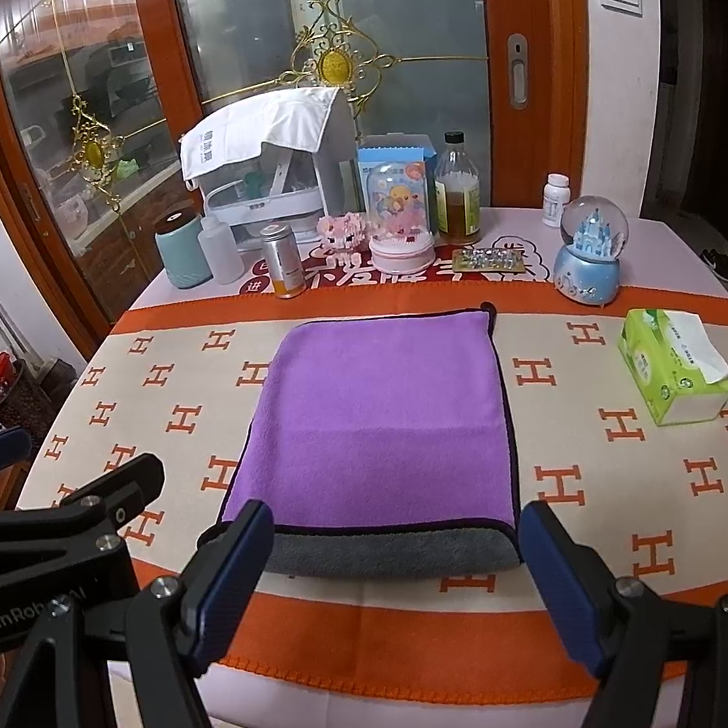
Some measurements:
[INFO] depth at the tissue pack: 350 mm
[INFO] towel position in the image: (382, 433)
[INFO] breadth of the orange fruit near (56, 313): no orange fruit in view
